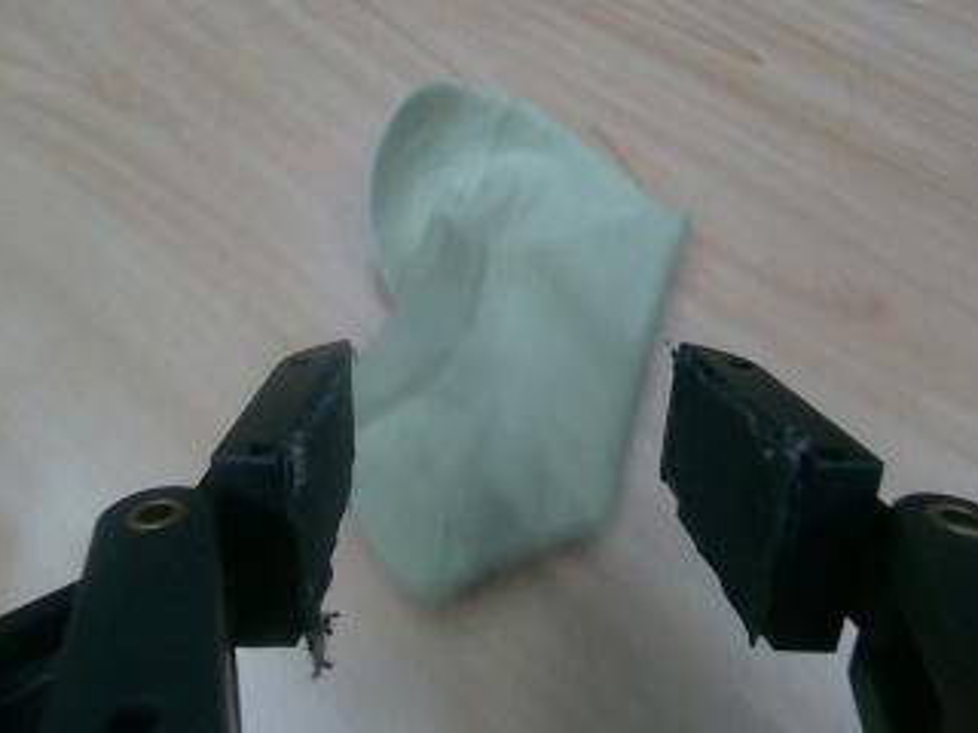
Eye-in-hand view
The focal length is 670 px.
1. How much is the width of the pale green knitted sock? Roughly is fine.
6 cm
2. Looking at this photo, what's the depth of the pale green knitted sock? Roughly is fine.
19 cm
